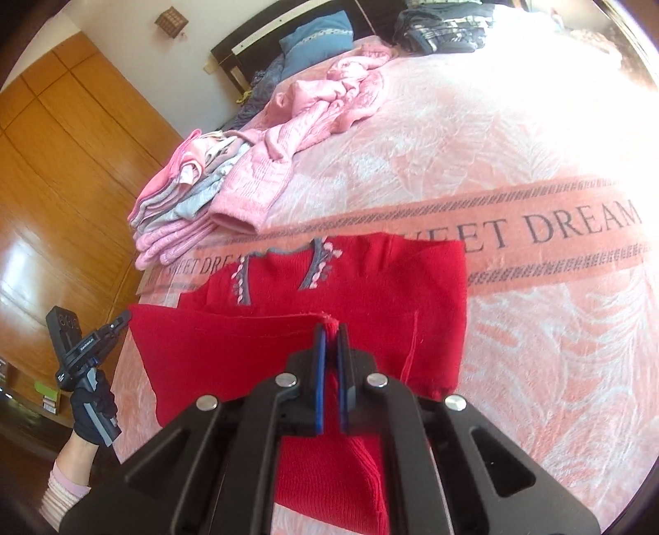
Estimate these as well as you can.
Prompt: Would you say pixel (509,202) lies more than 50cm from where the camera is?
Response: No.

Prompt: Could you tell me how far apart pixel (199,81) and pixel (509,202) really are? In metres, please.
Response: 2.103

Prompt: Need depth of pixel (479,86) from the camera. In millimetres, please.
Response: 401

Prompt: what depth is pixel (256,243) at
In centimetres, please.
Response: 45.0

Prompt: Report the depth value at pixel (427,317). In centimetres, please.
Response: 22.2

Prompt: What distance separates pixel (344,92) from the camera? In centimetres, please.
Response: 58.4

